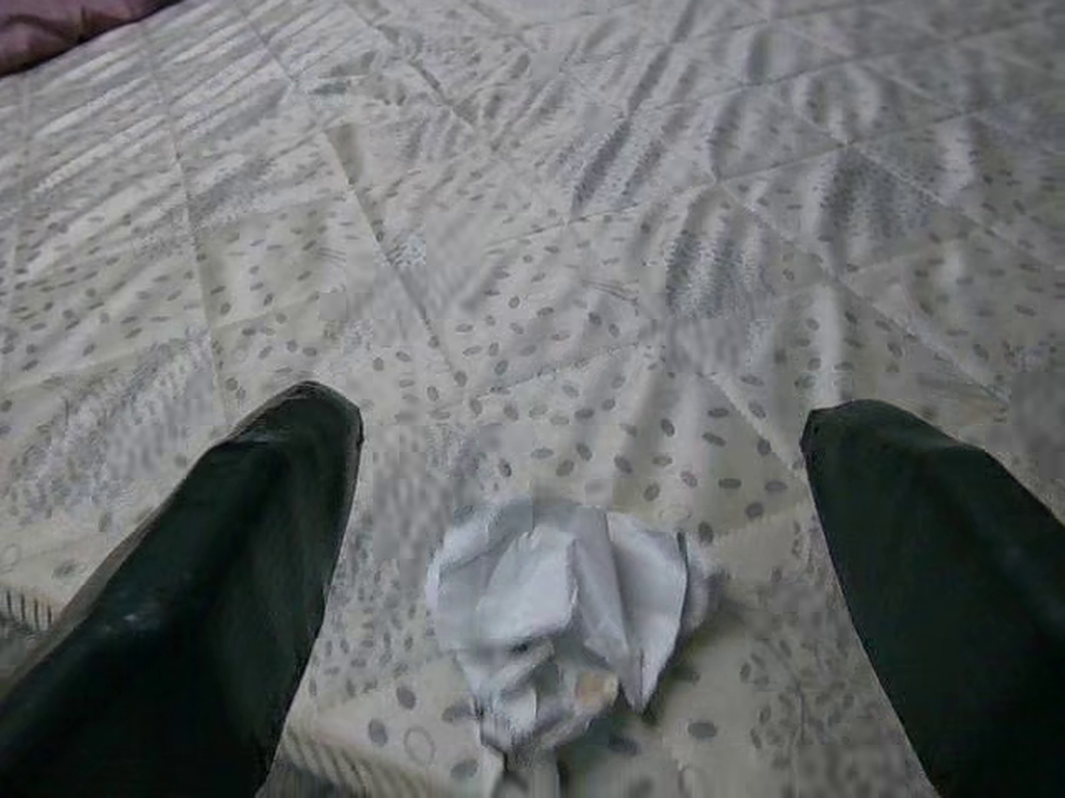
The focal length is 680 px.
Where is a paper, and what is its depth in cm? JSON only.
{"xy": [563, 602], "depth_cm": 18.4}
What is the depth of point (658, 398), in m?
0.27
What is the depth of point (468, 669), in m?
0.19
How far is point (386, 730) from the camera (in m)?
0.20
